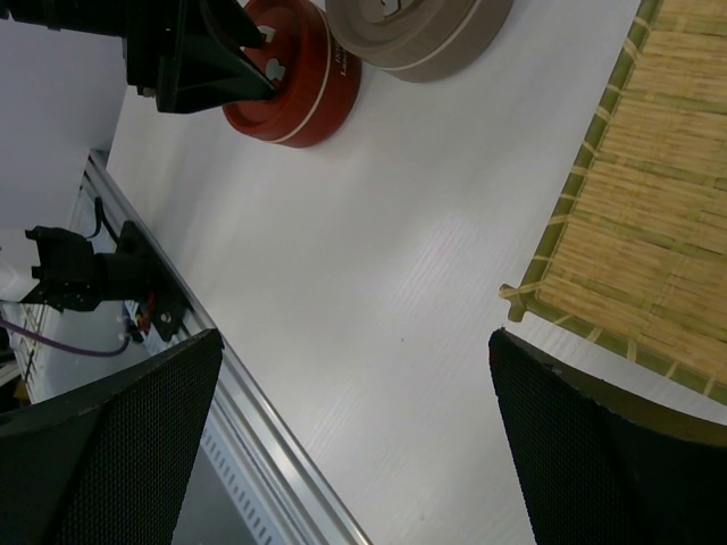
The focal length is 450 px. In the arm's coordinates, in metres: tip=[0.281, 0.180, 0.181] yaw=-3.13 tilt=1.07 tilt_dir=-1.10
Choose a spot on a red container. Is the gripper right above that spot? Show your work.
Red container: pixel (314, 74)
Where the gripper would land: (505, 318)
Offset right in the image: about -0.139 m
Offset up in the image: about 0.178 m
Image right, in the arm's axes = (cos(yaw), sin(yaw)) = (cos(-3.13), sin(-3.13)) = (-1.000, -0.012)
Image up, in the arm's axes = (-sin(yaw), cos(yaw)) = (0.012, -1.000)
Move = offset right * image right + offset up * image up = -0.139 * (-1.000, -0.012) + 0.178 * (0.012, -1.000) = (0.141, -0.176) m
Goal = tip + move = (0.281, 0.180) + (0.141, -0.176) = (0.422, 0.004) m
Length of the move = sqrt(0.141^2 + (-0.176)^2) = 0.226 m
Lined up (within 0.02 m)? 0.226 >= 0.02, so no
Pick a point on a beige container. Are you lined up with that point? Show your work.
Beige container: pixel (420, 40)
Where the gripper would land: (505, 318)
Offset right in the image: about -0.039 m
Offset up in the image: about 0.165 m
Image right, in the arm's axes = (cos(yaw), sin(yaw)) = (cos(-3.13), sin(-3.13)) = (-1.000, -0.012)
Image up, in the arm's axes = (-sin(yaw), cos(yaw)) = (0.012, -1.000)
Move = offset right * image right + offset up * image up = -0.039 * (-1.000, -0.012) + 0.165 * (0.012, -1.000) = (0.041, -0.165) m
Goal = tip + move = (0.281, 0.180) + (0.041, -0.165) = (0.322, 0.015) m
Length of the move = sqrt(0.041^2 + (-0.165)^2) = 0.170 m
Lined up (within 0.02 m)? 0.170 >= 0.02, so no
